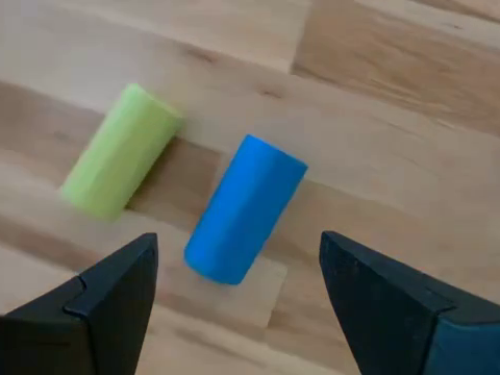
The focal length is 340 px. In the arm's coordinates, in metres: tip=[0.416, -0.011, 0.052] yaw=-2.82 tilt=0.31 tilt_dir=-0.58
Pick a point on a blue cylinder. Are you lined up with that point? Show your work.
Blue cylinder: at (243, 208)
Spot straight below the gripper: (251, 221)
Offset right in the image ~ -0.003 m
Offset up in the image ~ 0.005 m
Image right, in the arm's axes = (cos(yaw), sin(yaw)) = (cos(-2.82), sin(-2.82)) = (-0.949, -0.316)
Image up, in the arm's axes = (-sin(yaw), cos(yaw)) = (0.316, -0.949)
Move = offset right * image right + offset up * image up = -0.003 * (-0.949, -0.316) + 0.005 * (0.316, -0.949) = (0.004, -0.004) m
New position = tip + move = (0.416, -0.011) + (0.004, -0.004) = (0.420, -0.015) m
Distance to move = sqrt(0.004**2 + (-0.004)**2) = 0.006 m
Lined up (within 0.02 m)? 0.006 < 0.02, so yes
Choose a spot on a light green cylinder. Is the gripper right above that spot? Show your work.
Light green cylinder: at (121, 151)
Spot straight below the gripper: (251, 221)
Offset right in the image ~ -0.058 m
Offset up in the image ~ 0.030 m
Image right, in the arm's axes = (cos(yaw), sin(yaw)) = (cos(-2.82), sin(-2.82)) = (-0.949, -0.316)
Image up, in the arm's axes = (-sin(yaw), cos(yaw)) = (0.316, -0.949)
Move = offset right * image right + offset up * image up = -0.058 * (-0.949, -0.316) + 0.030 * (0.316, -0.949) = (0.065, -0.010) m
New position = tip + move = (0.416, -0.011) + (0.065, -0.010) = (0.481, -0.021) m
Distance to move = sqrt(0.065**2 + (-0.010)**2) = 0.066 m
Lined up (within 0.02 m)? 0.066 >= 0.02, so no
